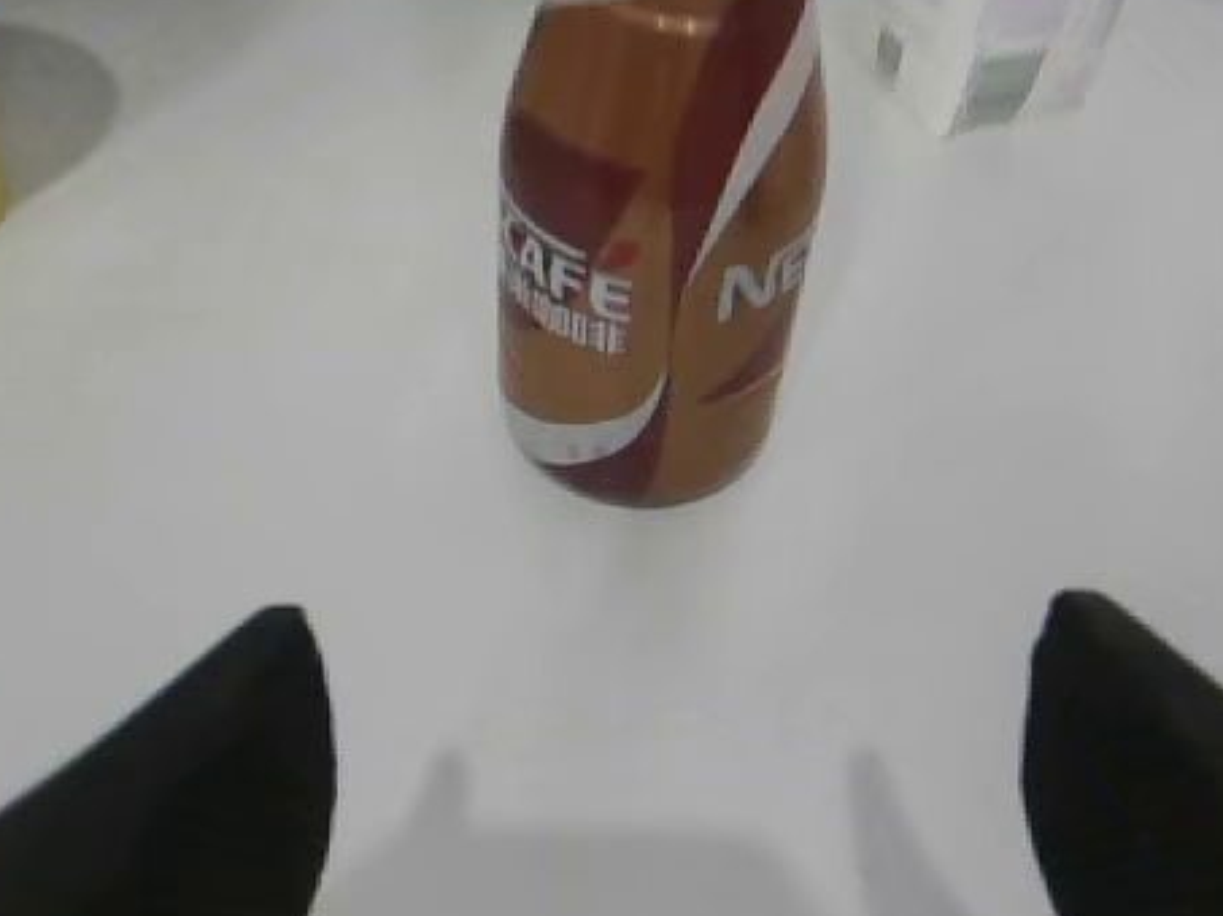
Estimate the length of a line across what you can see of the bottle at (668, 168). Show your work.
Actual size ≈ 5.2 cm
Endpoints: (504, 167), (825, 169)
Size in pixels = √((825 - 504)² + (169 - 167)²) = 321 px
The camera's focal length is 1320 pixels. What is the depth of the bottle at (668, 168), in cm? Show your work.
Depth = focal length · actual size / size in pixels = 1320 · 5.2 / 321 = 21.4 cm
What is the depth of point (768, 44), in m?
0.193
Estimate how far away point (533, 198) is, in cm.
20.8
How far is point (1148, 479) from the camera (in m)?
0.273
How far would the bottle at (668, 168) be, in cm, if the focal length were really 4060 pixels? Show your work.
Depth = focal length · actual size / size in pixels = 4060 · 5.2 / 321 = 65.8 cm
